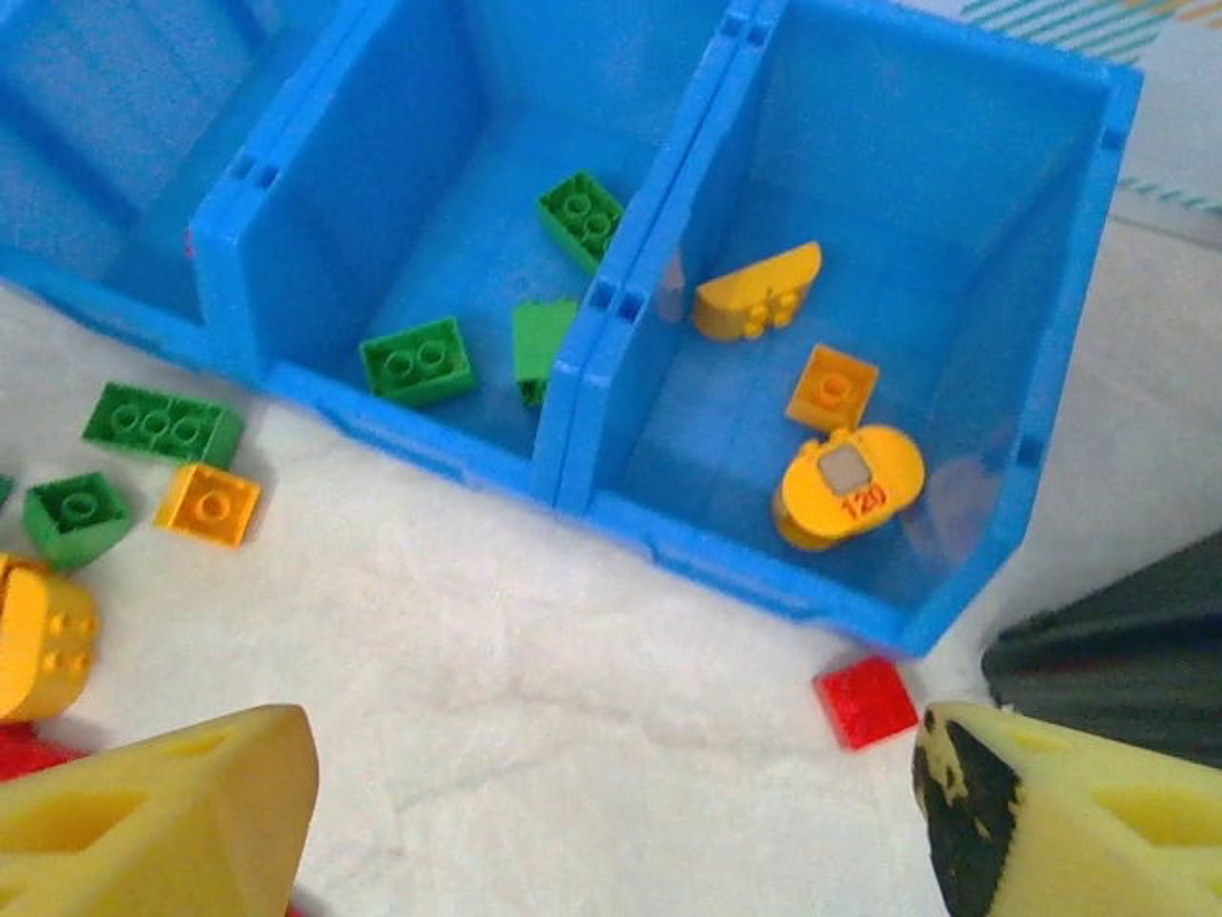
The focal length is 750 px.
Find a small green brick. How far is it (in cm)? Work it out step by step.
Pixel: (79, 516)
Edge pixels: (50, 481), (101, 552)
Apparent size = sqrt((101 - 50)^2 + (552 - 481)^2) = 87 px
Actual size: about 4.0 cm
Distance = focal length * actual size / apparent size = 750 * 4.0 / 87 = 34.5 cm
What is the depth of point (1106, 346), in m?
0.377
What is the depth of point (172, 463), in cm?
35.7
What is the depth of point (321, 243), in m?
0.324
